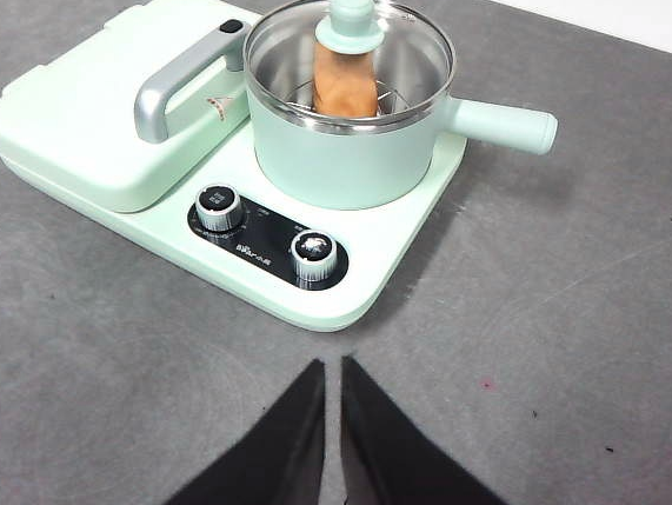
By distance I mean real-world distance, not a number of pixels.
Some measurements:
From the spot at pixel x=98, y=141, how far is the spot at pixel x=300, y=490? 15.2in
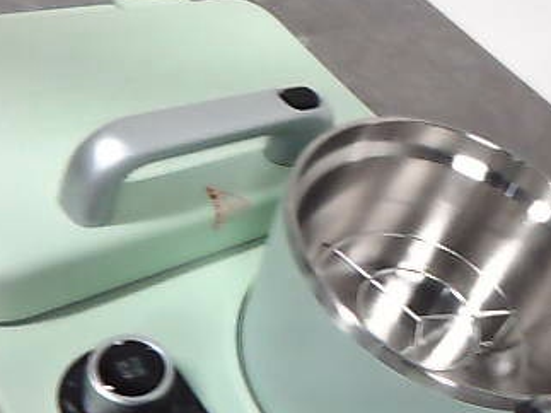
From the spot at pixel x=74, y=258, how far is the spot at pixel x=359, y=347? 5.1in
